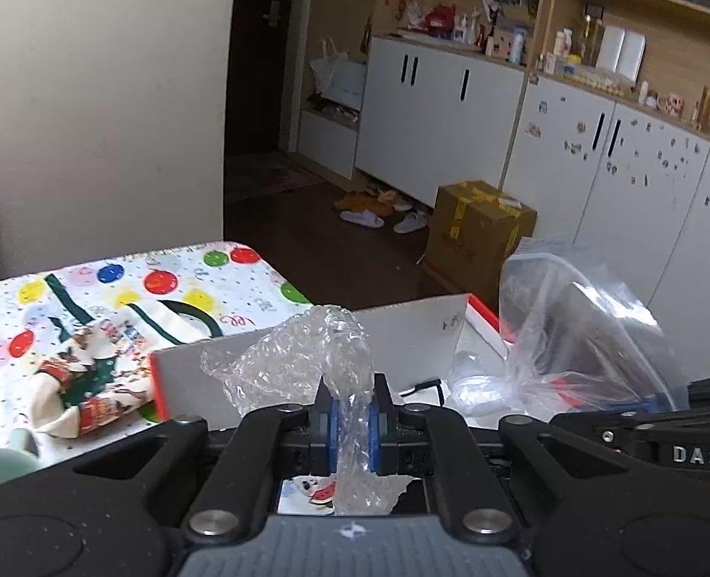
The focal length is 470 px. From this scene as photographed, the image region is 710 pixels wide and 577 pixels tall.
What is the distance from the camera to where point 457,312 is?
0.402 meters

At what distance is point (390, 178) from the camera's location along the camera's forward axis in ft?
7.956

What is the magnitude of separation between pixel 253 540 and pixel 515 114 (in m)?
1.945

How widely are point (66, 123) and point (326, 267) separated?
125.2cm

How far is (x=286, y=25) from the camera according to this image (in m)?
2.629

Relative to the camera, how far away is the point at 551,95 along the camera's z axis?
1.579m

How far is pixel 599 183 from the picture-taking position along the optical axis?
153.2cm

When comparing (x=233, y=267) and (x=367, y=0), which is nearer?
(x=233, y=267)

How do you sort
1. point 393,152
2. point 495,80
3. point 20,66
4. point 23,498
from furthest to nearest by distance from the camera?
1. point 393,152
2. point 495,80
3. point 20,66
4. point 23,498

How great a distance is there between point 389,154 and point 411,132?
8.16 inches

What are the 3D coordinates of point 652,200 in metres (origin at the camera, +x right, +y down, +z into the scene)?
(1.049, -0.300, 1.381)

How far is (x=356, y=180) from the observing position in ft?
8.731

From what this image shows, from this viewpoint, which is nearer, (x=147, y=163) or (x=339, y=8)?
(x=147, y=163)

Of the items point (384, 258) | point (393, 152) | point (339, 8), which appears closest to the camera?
point (384, 258)

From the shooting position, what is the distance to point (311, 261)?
2019 mm

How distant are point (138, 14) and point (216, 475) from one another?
1.203m

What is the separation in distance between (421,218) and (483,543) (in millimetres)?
2422

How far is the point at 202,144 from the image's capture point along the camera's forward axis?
121.7 cm

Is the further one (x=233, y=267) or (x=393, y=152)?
(x=393, y=152)

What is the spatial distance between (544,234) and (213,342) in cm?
172.7

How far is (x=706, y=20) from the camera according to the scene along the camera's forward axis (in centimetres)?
111.7

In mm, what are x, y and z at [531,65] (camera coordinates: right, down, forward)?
(712, -890, 1628)

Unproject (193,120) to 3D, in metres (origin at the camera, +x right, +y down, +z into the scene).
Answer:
(-0.440, -0.456, 1.161)
